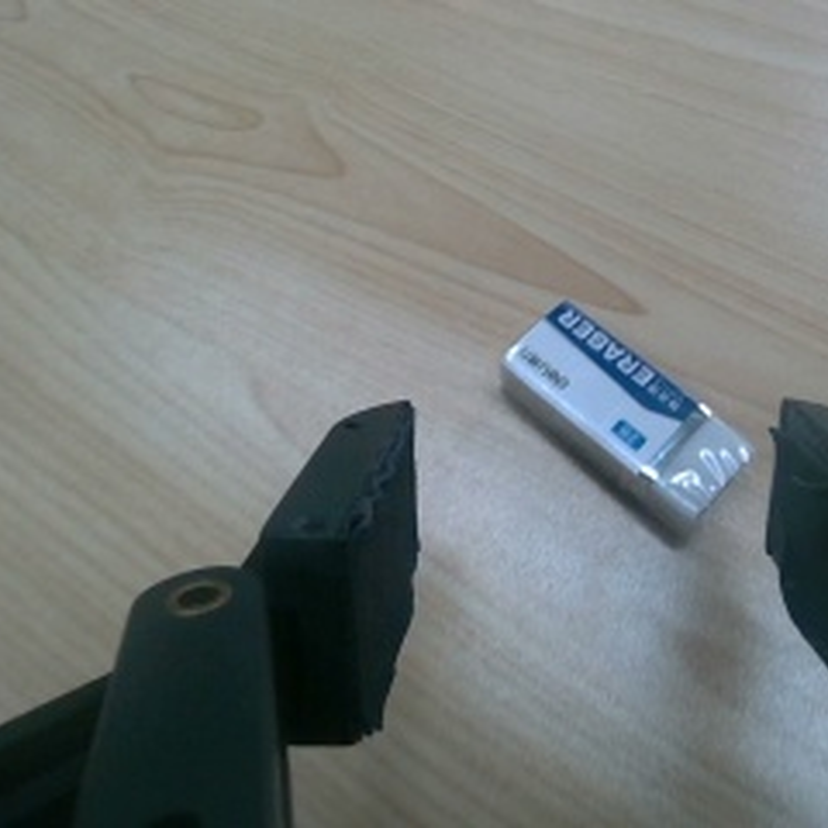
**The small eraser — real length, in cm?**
Around 4.2 cm long.

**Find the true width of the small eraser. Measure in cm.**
It measures about 1.9 cm.

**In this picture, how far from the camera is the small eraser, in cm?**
Maybe 12.6 cm.

